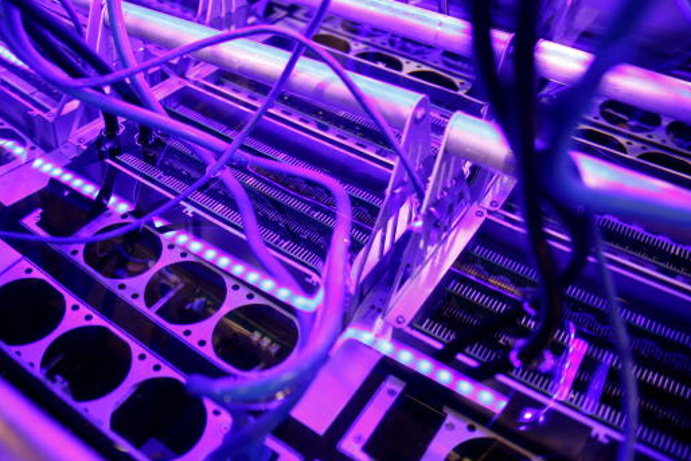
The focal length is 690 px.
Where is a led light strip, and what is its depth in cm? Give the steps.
Location: (187, 242)
Endpoints: (7, 148), (316, 307)
Span in the image = sqrt((316 - 7)^2 + (307 - 148)^2) = 348 px
Real span ≈ 31.5 cm
Distance = focal length * real span / span in the image = 690 * 31.5 / 348 = 62.5 cm
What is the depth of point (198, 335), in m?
0.58
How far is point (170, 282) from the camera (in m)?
0.62
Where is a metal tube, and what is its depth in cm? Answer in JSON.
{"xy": [248, 55], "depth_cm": 67.0}
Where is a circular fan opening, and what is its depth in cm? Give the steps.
Location: (160, 420)
Endpoints: (112, 415), (206, 422)
Span in the image = sqrt((206 - 112)^2 + (422 - 415)^2) = 94 px
Real span ≈ 7.2 cm
Distance = focal length * real span / span in the image = 690 * 7.2 / 94 = 52.9 cm
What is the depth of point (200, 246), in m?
0.64
